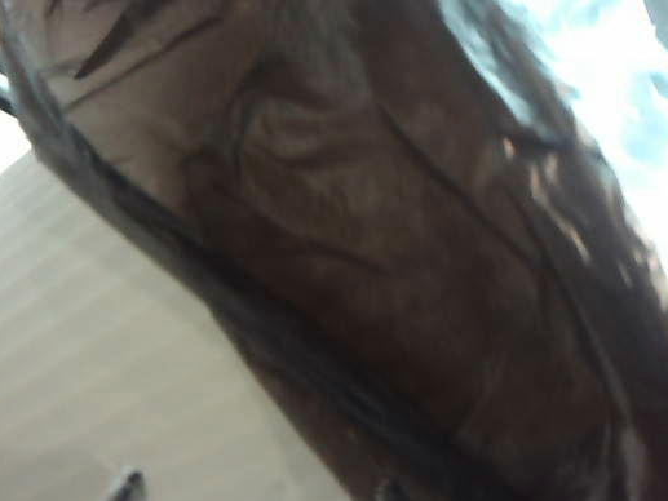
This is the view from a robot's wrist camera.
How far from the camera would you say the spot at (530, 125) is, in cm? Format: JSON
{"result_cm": 10.3}
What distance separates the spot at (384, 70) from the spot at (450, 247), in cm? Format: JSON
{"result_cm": 3.6}
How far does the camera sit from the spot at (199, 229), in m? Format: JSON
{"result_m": 0.132}
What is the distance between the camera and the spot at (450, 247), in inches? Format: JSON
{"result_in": 4.5}
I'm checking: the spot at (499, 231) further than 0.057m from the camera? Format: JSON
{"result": true}
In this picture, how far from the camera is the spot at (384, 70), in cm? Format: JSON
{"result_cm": 11.2}
